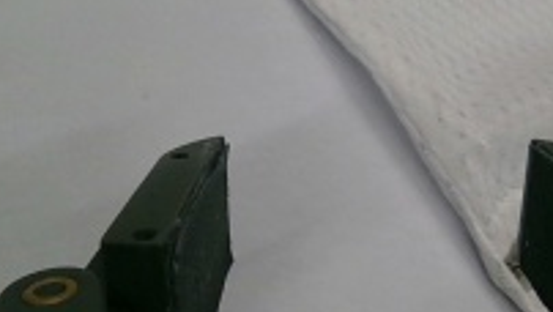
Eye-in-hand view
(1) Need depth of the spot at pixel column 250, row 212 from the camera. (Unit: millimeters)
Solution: 151 millimeters
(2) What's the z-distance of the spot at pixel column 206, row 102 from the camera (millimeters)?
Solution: 161 millimeters
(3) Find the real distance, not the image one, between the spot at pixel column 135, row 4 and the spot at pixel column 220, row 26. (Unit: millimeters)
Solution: 24 millimeters
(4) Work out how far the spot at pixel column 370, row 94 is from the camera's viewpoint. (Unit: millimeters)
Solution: 175 millimeters
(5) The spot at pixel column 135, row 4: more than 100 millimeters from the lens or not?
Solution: yes
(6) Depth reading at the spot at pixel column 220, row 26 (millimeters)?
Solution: 172 millimeters
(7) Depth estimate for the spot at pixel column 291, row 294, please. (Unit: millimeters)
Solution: 145 millimeters
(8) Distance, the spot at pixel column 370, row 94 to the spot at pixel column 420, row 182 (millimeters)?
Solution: 30 millimeters
